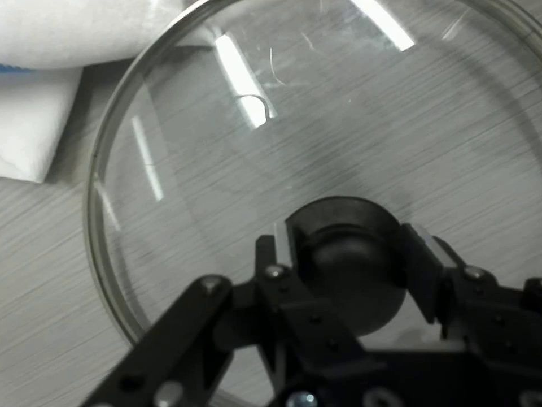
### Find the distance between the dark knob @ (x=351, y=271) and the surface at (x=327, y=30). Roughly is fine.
Somewhere around 11cm.

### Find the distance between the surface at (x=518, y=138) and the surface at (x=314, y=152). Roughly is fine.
Somewhere around 10cm.

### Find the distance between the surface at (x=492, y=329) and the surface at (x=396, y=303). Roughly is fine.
Somewhere around 6cm.

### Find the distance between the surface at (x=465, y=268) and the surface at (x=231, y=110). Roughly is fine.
Somewhere around 13cm.

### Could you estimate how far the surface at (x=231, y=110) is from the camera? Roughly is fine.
Estimated at 21cm.

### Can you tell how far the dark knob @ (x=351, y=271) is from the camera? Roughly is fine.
Looks like 15cm.

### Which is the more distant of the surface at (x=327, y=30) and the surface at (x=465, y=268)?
The surface at (x=327, y=30) is further away.

